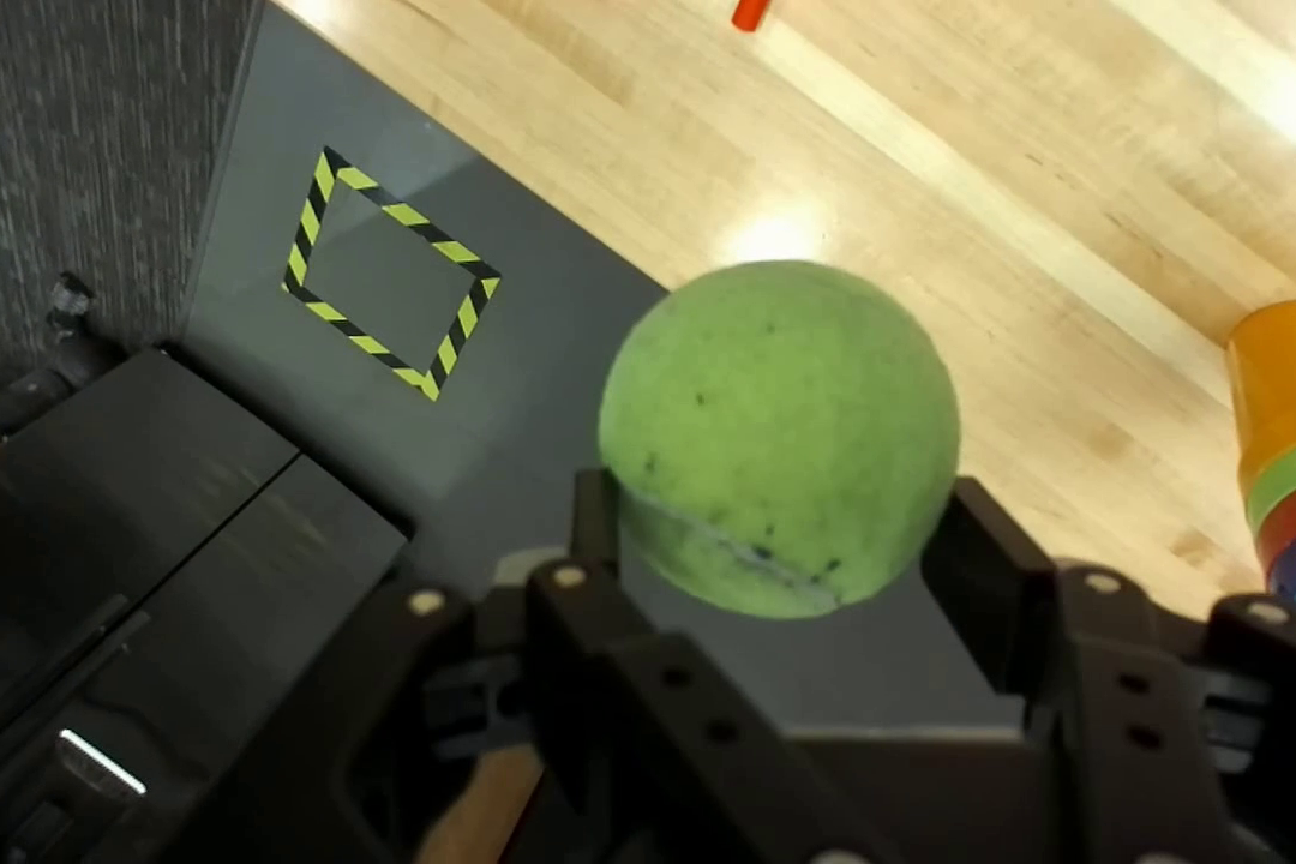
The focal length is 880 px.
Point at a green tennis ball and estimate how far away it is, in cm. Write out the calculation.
Location: (779, 406)
Opposite edges: (729, 268), (835, 607)
Apparent size = sqrt((835 - 729)^2 + (607 - 268)^2) = 355 px
Real size ≈ 6.1 cm
Depth = focal length * real size / apparent size = 880 * 6.1 / 355 = 15.1 cm
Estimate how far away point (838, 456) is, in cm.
13.8
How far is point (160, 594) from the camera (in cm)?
203.1
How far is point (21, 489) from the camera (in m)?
2.020
